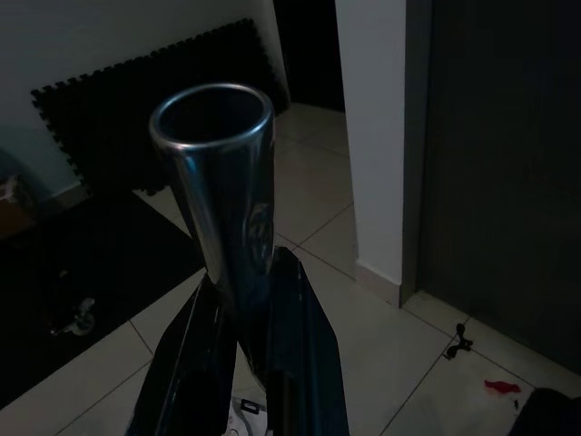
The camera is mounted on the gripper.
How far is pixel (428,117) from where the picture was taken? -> Looks like 69.8 cm.
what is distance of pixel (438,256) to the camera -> Around 86.5 cm.
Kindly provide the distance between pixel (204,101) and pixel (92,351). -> 116.1 cm
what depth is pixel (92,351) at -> Roughly 101.4 cm.
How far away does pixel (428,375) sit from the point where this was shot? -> 81.2 cm from the camera.
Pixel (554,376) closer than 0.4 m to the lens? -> No
